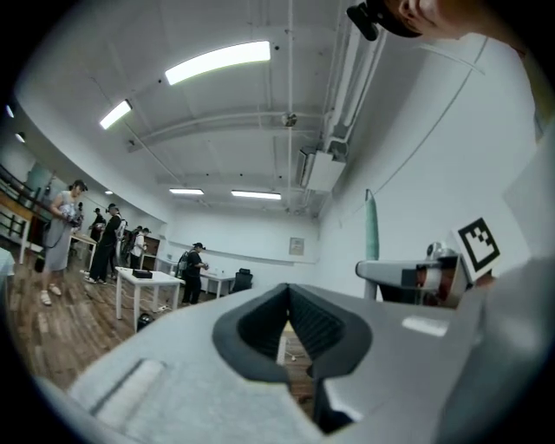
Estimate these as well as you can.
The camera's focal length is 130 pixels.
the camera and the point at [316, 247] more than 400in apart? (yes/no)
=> No.
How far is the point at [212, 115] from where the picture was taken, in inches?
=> 72.8in.
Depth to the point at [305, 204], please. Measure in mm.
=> 3645mm.
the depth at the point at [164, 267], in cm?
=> 363.1cm.
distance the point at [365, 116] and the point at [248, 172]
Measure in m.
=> 2.720m.
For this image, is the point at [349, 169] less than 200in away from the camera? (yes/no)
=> Yes.
